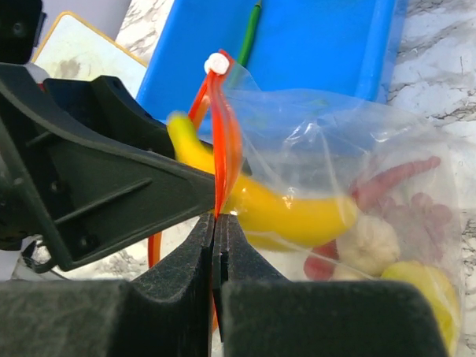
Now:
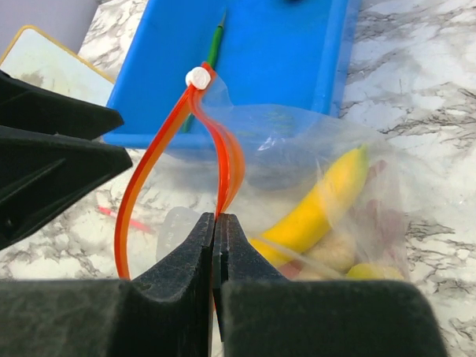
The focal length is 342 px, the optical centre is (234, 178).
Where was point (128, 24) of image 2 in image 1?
[164, 7]
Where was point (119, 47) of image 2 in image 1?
[154, 32]
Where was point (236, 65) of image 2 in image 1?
[274, 46]
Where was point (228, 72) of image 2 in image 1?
[264, 55]
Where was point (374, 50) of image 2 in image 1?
[430, 24]
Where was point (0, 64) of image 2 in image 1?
[40, 52]
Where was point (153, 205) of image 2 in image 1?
hidden
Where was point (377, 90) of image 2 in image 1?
[432, 70]
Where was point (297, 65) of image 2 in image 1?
[341, 45]
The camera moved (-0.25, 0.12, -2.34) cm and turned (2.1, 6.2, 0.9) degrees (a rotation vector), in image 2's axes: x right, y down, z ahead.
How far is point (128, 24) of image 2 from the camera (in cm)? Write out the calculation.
Match in image 1: (164, 7)
Lens distortion: small
Corrected for the turn = (164, 7) rotated by (-2.1, -6.2, -0.9) degrees = (123, 19)
Disparity in x = 123 − 128 = -5 px, too small to triangulate
Estimated depth ≈ 77.0 cm
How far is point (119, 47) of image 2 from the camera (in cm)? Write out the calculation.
Match in image 1: (154, 32)
Lens distortion: small
Corrected for the turn = (154, 32) rotated by (-2.1, -6.2, -0.9) degrees = (113, 44)
Disparity in x = 113 − 119 = -6 px, too small to triangulate
Estimated depth ≈ 75.4 cm
